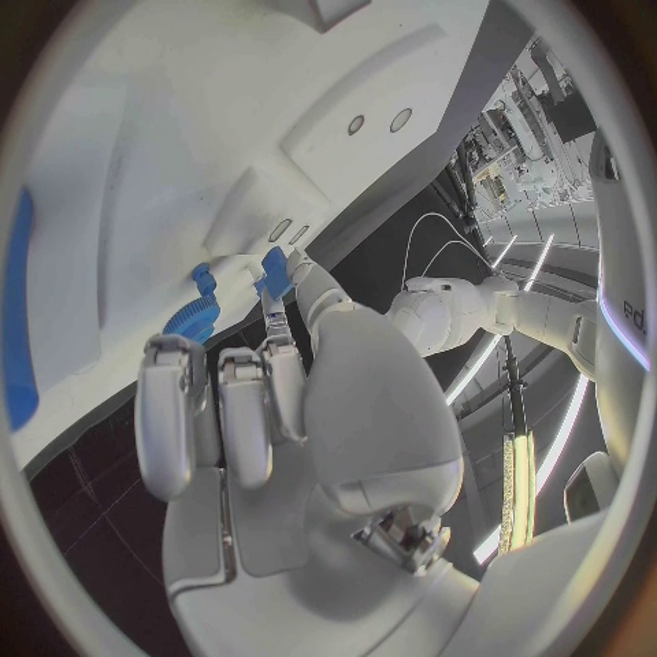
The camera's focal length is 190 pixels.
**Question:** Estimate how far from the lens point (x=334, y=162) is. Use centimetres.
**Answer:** 11.0 cm

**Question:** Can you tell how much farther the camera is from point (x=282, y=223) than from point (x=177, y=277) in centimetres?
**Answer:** 4.1 cm

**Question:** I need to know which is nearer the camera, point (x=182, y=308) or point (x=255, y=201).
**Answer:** Point (x=255, y=201)

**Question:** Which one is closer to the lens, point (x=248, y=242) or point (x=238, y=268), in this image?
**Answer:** Point (x=248, y=242)

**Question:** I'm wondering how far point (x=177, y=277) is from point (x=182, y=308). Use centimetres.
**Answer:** 4.2 cm

